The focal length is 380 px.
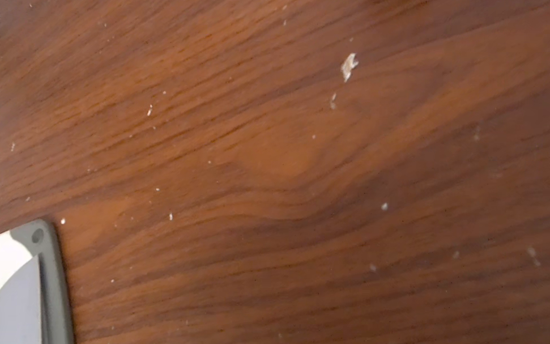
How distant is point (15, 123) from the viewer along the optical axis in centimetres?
23.4

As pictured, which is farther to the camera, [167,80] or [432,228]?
[167,80]

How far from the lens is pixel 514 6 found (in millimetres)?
152

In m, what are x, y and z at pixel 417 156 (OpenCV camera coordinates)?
(0.049, -0.004, 0.145)

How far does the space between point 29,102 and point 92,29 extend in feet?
0.202

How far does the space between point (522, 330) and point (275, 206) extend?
85 millimetres

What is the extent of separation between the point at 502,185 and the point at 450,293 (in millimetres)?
36

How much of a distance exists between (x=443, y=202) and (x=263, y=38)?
0.336 ft

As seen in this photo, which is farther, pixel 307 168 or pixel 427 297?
pixel 307 168

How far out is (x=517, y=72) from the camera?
0.144 meters

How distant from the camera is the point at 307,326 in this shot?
0.136 m

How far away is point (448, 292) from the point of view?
0.128 metres

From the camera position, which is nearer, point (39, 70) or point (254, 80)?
point (254, 80)

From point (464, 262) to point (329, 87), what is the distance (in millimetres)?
78

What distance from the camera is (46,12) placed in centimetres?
25.9

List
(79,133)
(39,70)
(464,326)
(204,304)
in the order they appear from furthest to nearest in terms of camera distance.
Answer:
(39,70) > (79,133) > (204,304) > (464,326)

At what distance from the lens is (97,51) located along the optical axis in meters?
0.225

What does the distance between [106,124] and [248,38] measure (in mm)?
89

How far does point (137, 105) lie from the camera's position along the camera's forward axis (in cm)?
19.9

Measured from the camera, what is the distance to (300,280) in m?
0.143

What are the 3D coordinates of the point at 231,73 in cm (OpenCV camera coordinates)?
(-2.1, -4.3, 18.4)

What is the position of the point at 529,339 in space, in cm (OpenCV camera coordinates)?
(7.1, 4.5, 11.8)

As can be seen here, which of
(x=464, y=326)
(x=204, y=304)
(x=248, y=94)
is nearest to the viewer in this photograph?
(x=464, y=326)
